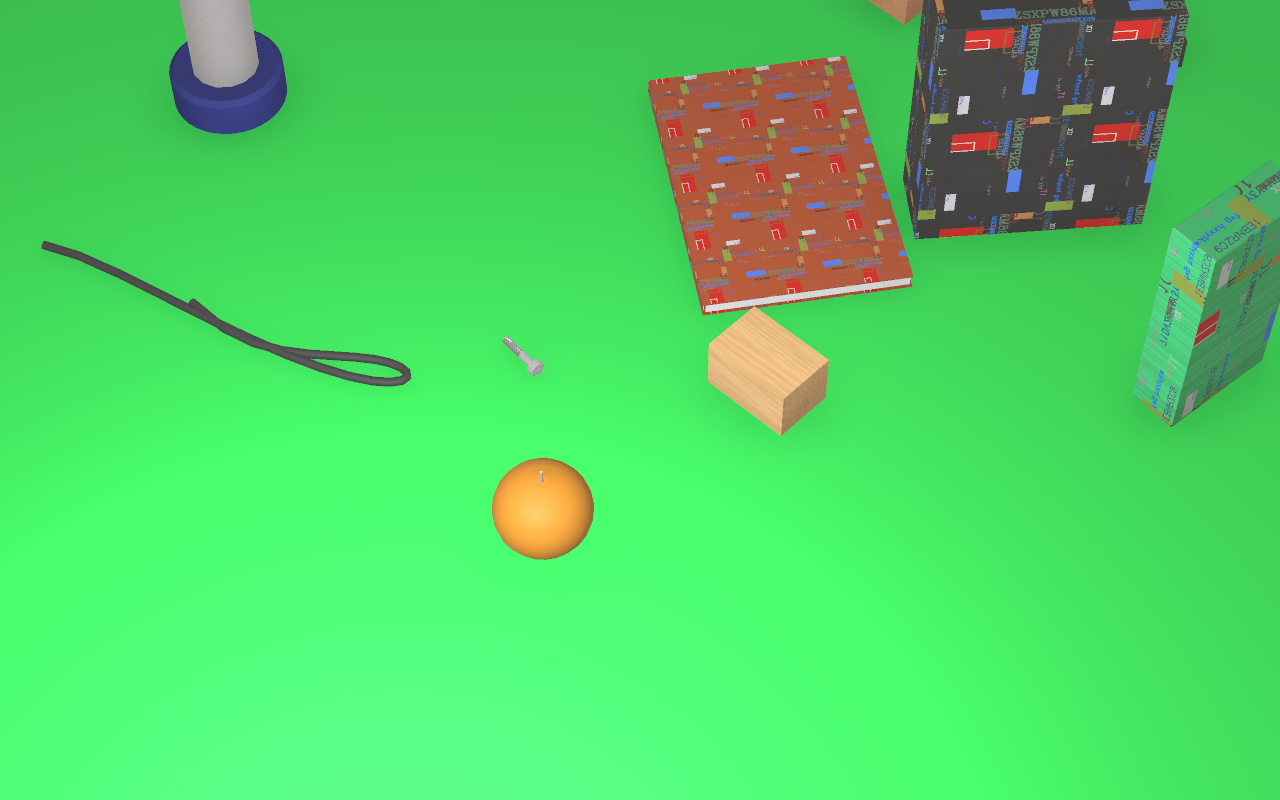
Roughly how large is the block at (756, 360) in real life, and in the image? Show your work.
True size: about 8.1 cm
Endpoints: (720, 334), (815, 405)
Apparent size = sqrt((815 - 720)^2 + (405 - 334)^2) = 119 px
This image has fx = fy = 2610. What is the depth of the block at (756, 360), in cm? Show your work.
Depth = focal length * true size / apparent size = 2610 * 8.1 / 119 = 177.7 cm
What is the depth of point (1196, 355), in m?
1.716
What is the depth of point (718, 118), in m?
1.931
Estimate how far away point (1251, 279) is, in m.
1.695
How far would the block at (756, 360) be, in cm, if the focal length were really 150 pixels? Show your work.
Depth = focal length * true size / apparent size = 150 * 8.1 / 119 = 10.2 cm
